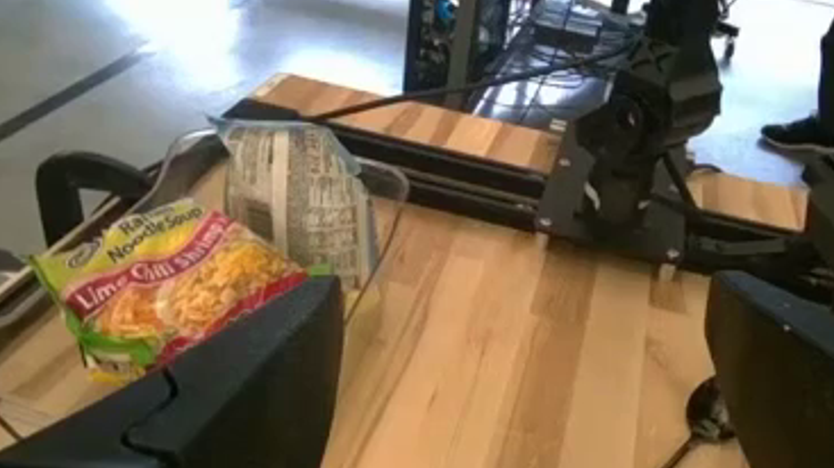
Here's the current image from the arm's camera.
Query: How far in front of the tool tip does the noodle packet near (155, 285) sit along the gripper's axis, ignoring sideways offset?
Result: roughly 264 mm
Query: lateral delta fingertips to the noodle packet near (155, 285)
Result: 185 mm left
